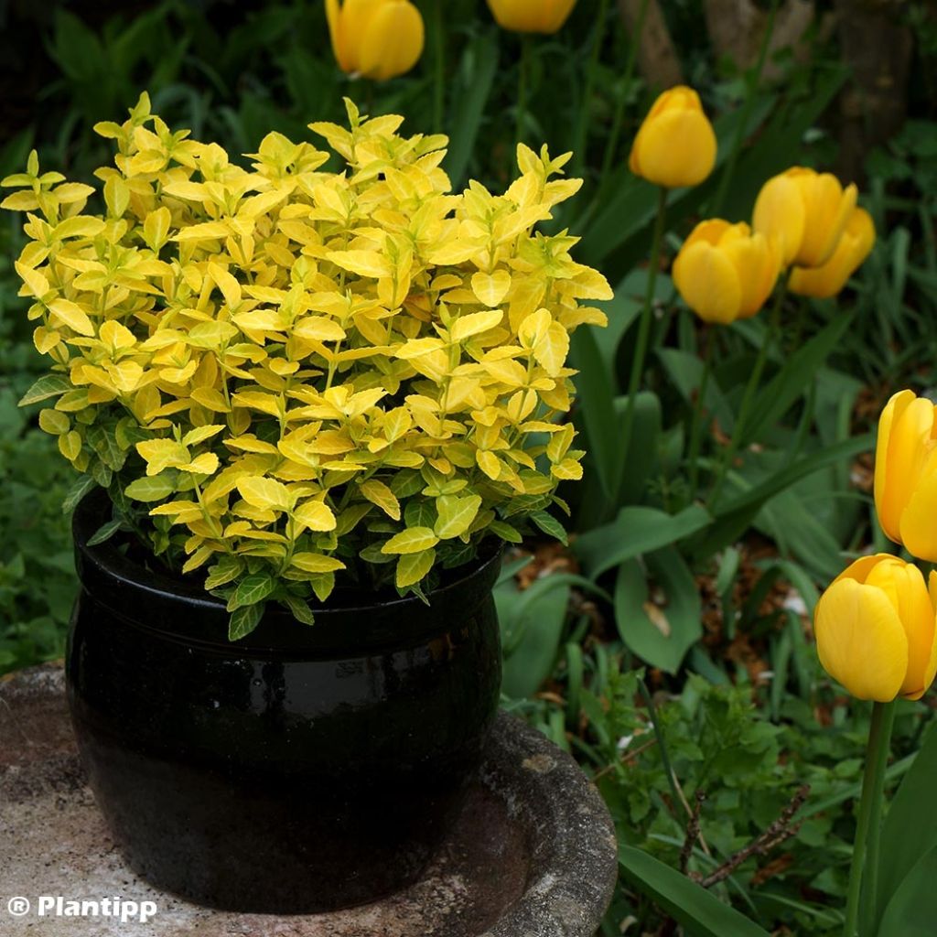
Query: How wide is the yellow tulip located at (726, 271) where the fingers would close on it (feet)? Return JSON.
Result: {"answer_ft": 0.2}
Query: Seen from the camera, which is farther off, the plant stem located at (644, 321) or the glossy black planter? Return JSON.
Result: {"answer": "plant stem"}
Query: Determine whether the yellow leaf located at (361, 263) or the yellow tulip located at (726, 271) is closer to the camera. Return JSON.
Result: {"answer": "yellow leaf"}
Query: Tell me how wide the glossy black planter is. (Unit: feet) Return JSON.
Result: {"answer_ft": 0.7}
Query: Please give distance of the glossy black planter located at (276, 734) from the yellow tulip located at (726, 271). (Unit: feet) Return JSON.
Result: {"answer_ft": 1.8}
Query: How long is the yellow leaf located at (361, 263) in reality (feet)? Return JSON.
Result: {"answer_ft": 0.1}
